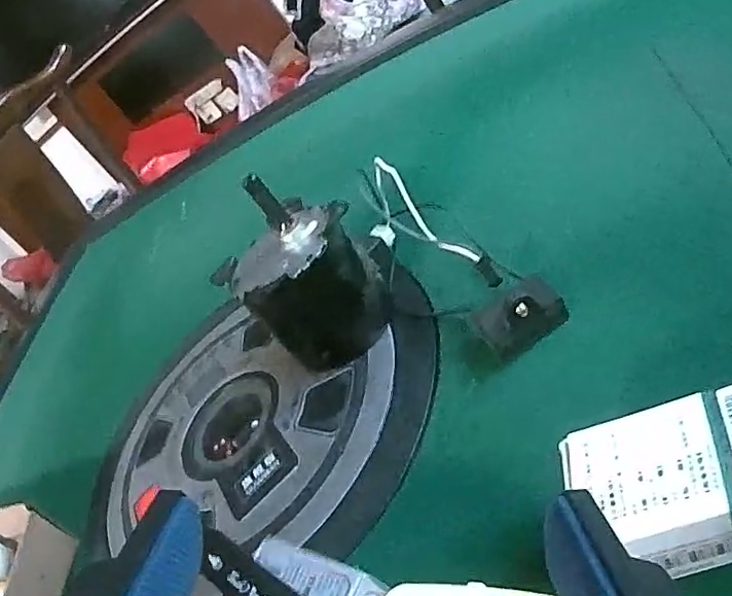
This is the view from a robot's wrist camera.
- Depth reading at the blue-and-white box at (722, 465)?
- 0.123 meters
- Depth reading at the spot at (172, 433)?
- 0.331 meters
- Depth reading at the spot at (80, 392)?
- 0.449 meters
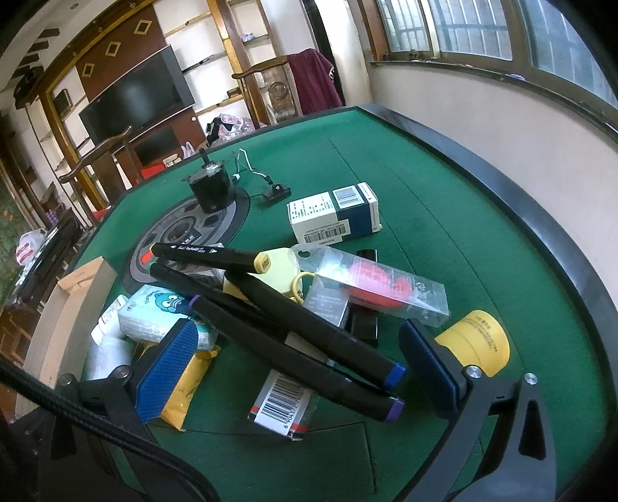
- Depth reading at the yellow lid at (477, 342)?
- 0.084 meters
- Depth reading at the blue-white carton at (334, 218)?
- 0.188 meters
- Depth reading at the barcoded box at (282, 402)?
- 0.101 meters
